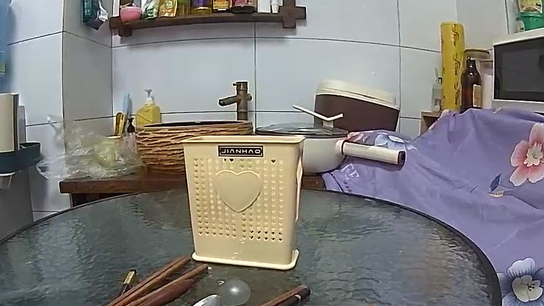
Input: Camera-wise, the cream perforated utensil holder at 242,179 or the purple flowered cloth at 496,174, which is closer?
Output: The cream perforated utensil holder.
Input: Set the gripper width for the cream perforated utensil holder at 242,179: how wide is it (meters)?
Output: Approx. 0.134 meters.
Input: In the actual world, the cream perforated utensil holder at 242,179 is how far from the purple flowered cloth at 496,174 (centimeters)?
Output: Approx. 75.0 centimeters.
